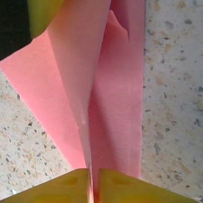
How far should the hand move laterally to line up with the paper at (121, 93)? Probably 1.0 cm to the right.
If I want the jaws centered on the paper at (121, 93) vertically in the wrist view, how far up or down do I go? Should be 2.9 cm up.
How far into the scene is the paper at (121, 93), counting from the camera? I'd estimate 9.4 cm.
